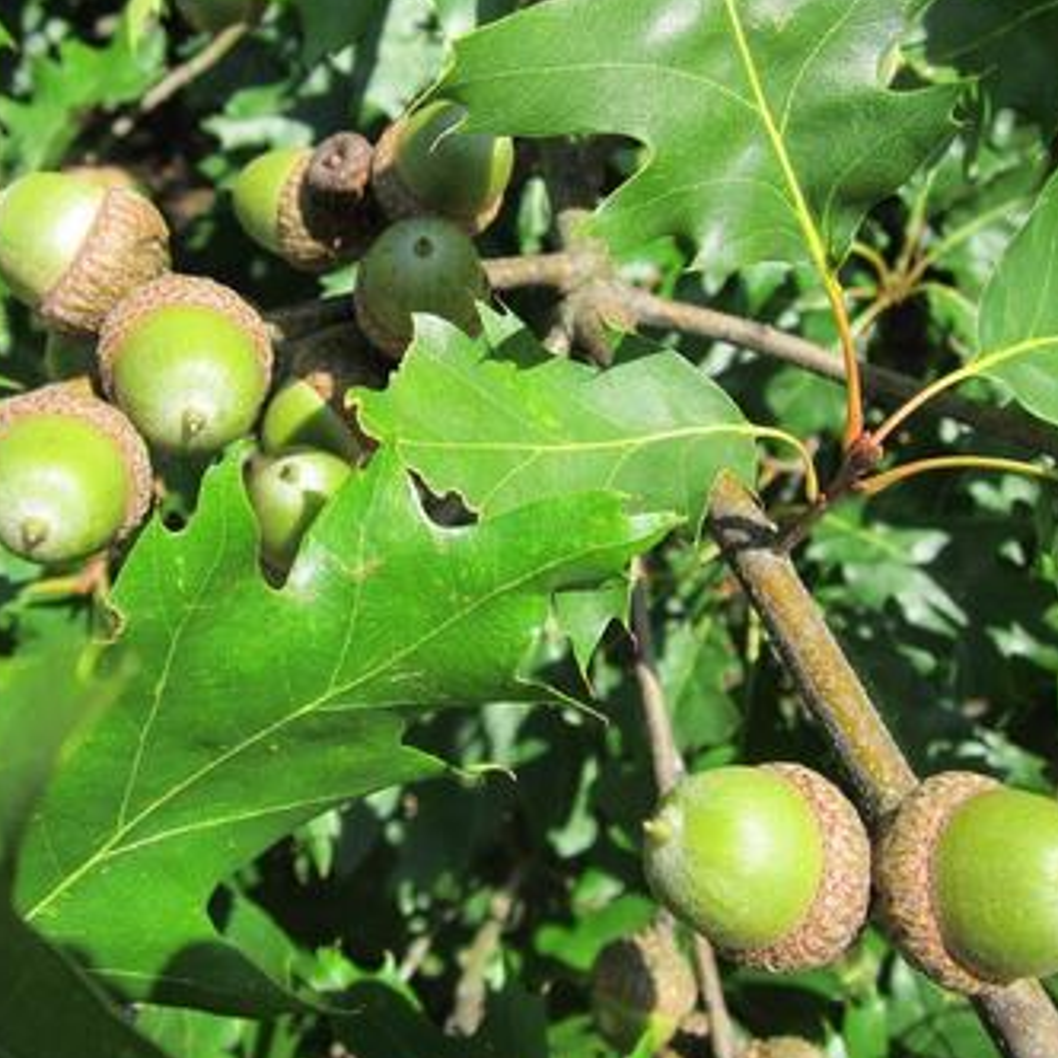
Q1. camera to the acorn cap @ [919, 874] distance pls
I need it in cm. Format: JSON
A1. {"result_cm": 26.1}

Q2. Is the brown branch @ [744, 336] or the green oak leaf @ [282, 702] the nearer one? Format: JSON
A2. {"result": "green oak leaf"}

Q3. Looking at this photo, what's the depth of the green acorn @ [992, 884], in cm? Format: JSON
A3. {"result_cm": 25.7}

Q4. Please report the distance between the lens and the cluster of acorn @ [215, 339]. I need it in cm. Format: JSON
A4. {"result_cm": 29.3}

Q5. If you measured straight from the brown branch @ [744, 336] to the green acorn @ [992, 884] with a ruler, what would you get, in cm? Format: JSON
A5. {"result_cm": 7.5}

